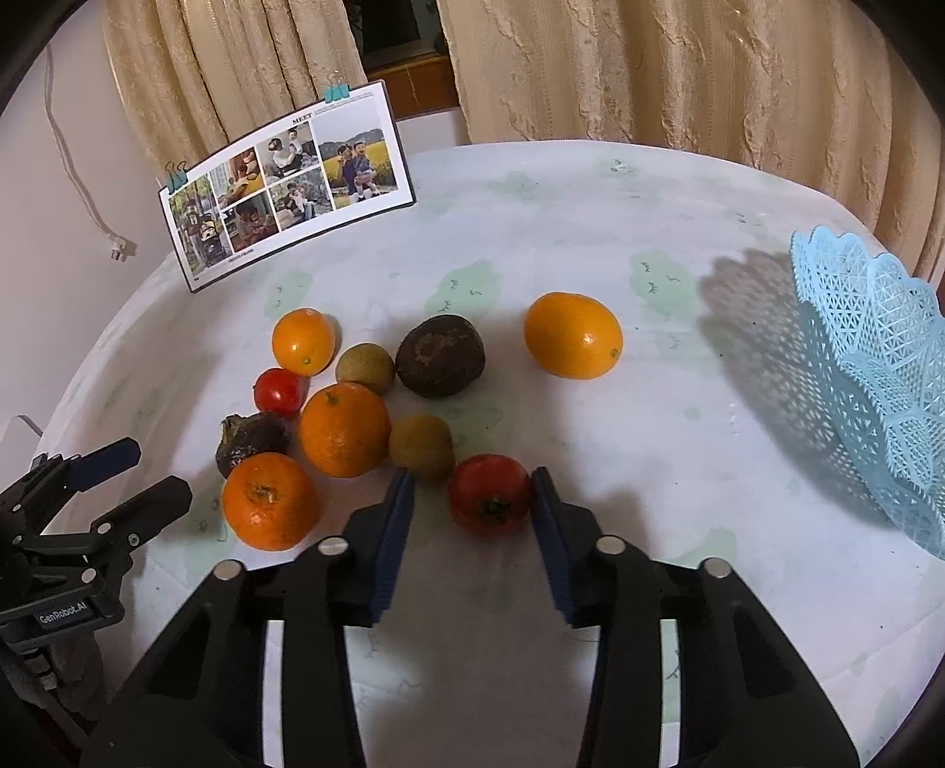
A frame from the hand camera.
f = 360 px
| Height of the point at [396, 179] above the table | 3 centimeters |
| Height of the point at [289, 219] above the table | 3 centimeters |
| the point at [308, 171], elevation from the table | 7 centimeters |
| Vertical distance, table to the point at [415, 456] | 2 centimeters |
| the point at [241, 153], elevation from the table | 12 centimeters |
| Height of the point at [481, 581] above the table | 0 centimeters |
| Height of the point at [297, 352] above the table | 2 centimeters |
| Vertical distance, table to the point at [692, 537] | 0 centimeters |
